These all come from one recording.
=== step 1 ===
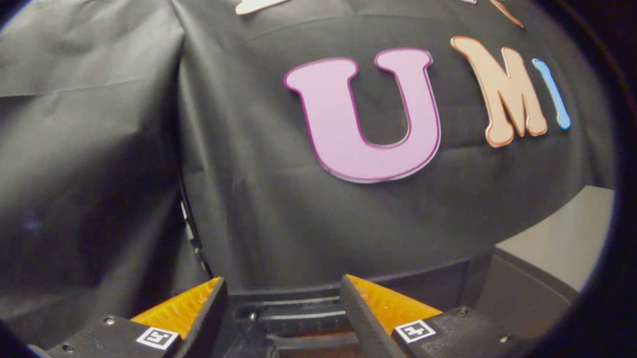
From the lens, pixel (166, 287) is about 0.307 metres away.
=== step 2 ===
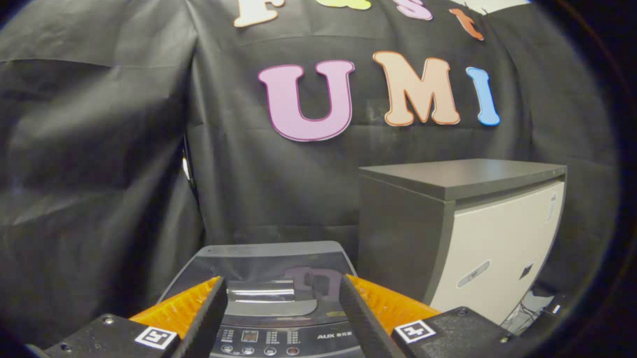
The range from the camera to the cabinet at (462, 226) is 0.199 metres.
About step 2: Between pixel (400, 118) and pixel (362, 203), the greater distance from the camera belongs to pixel (400, 118).
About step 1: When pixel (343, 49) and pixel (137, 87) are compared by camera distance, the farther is pixel (343, 49).
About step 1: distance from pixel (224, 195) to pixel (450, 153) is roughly 0.462 metres
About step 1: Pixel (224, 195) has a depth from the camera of 0.400 metres.
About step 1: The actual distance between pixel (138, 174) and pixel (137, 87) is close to 0.189 metres.
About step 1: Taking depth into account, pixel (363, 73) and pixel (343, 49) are 0.074 metres apart.
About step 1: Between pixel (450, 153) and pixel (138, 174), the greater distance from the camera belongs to pixel (450, 153).
